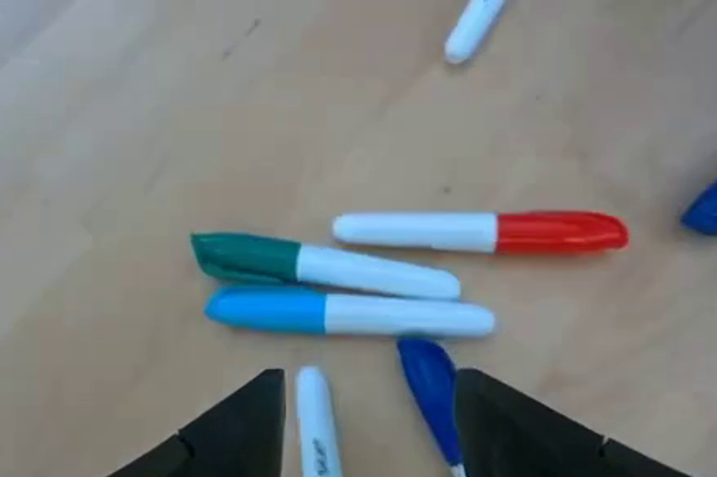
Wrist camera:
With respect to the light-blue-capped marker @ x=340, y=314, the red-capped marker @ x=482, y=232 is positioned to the right in the frame.
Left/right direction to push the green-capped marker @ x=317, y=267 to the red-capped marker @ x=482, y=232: right.
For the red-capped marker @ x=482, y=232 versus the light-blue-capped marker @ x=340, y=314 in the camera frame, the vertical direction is up.
